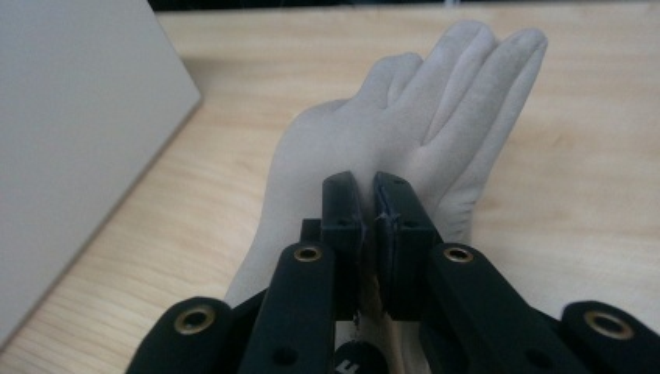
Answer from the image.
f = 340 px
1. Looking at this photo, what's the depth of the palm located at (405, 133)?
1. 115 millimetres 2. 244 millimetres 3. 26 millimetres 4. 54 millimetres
1.
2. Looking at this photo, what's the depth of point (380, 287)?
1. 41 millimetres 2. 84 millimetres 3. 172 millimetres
2.
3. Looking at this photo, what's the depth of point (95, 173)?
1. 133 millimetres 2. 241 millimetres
2.
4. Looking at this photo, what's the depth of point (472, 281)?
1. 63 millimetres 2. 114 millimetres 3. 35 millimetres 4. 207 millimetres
1.
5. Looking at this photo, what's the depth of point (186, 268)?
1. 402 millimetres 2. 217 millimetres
2.
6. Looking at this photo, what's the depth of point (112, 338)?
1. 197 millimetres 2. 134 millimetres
1.
